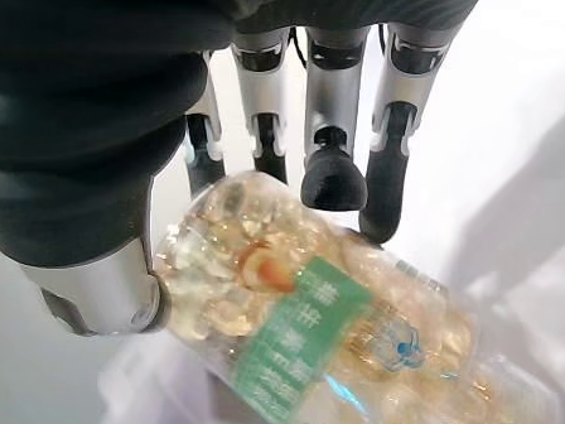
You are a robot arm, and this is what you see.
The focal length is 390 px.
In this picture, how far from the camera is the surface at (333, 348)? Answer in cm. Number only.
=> 8.9
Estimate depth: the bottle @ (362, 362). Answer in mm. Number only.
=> 89
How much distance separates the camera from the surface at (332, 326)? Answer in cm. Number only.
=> 9.0
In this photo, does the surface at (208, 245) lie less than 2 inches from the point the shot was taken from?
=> No
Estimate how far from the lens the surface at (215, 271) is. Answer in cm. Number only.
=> 9.6
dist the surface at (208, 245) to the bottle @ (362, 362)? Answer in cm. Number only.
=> 4.6
